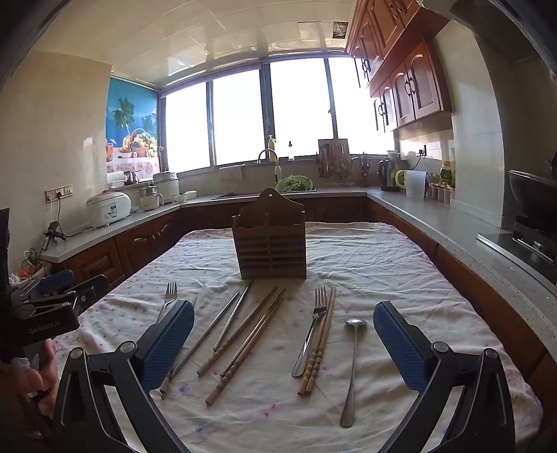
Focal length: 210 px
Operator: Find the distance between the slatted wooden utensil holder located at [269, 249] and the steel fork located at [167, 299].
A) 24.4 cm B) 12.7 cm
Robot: A
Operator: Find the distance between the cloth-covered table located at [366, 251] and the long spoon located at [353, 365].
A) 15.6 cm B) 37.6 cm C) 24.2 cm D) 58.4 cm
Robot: B
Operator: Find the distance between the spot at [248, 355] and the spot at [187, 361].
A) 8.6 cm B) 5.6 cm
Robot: A
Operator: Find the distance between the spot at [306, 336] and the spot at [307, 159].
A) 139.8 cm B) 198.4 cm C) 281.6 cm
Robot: B
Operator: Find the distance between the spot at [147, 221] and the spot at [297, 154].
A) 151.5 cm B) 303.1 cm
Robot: A
